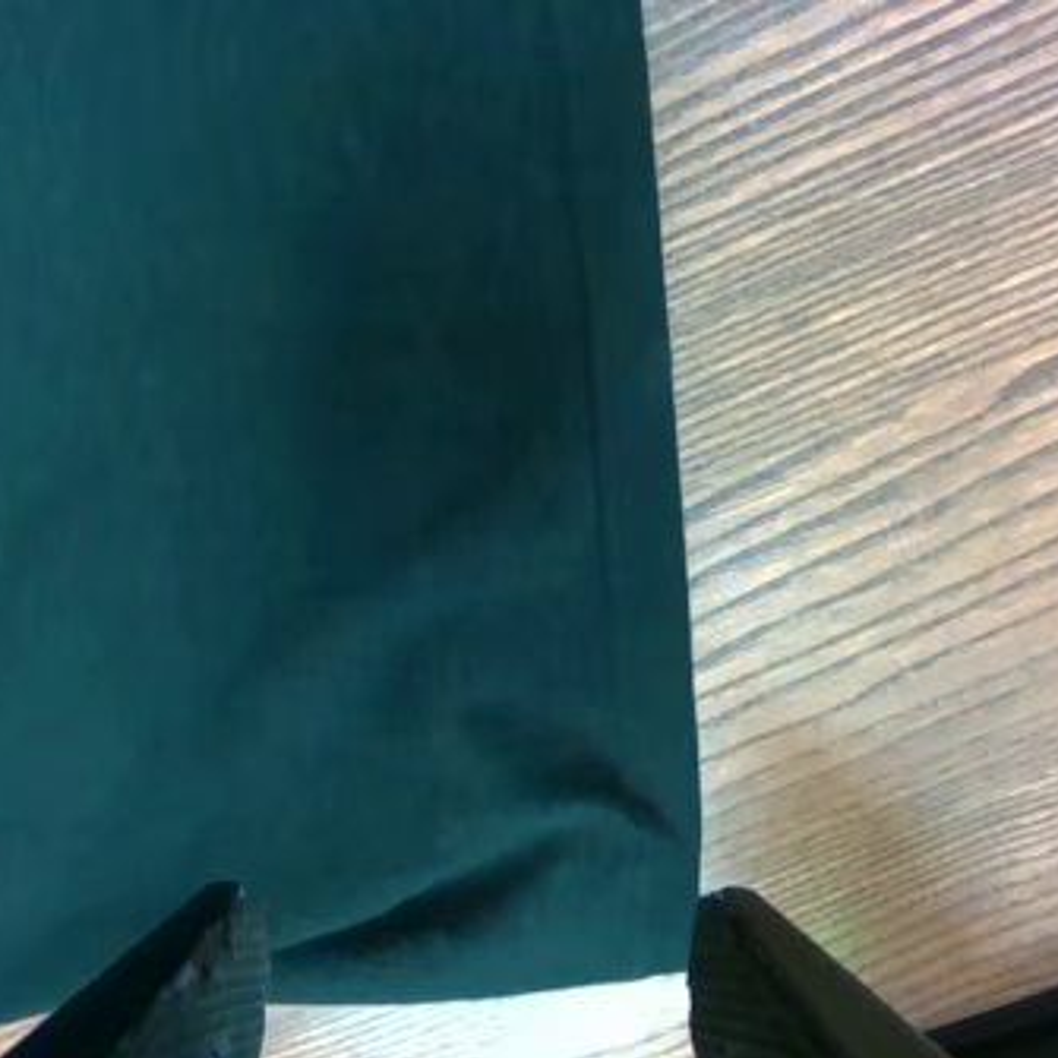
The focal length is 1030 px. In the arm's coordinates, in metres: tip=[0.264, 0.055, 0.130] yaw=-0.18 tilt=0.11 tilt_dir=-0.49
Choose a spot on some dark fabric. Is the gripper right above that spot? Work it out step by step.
Dark fabric: pixel (80, 570)
Where the gripper would land: (408, 441)
Offset right in the image ≈ -0.072 m
Offset up in the image ≈ -0.027 m
Image right, in the arm's axes = (cos(yaw), sin(yaw)) = (cos(-0.18), sin(-0.18)) = (0.984, -0.179)
Image up, in the arm's axes = (-sin(yaw), cos(yaw)) = (0.179, 0.984)
Move = offset right × image right + offset up × image up = -0.072 × (0.984, -0.179) + (-0.027) × (0.179, 0.984) = (-0.076, -0.014) m
New position = tip + move = (0.264, 0.055) + (-0.076, -0.014) = (0.188, 0.041) m
Length of the move = √((-0.076)² + (-0.014)²) = 0.077 m
Lined up (within 0.02 m)? 0.077 ≥ 0.02, so no
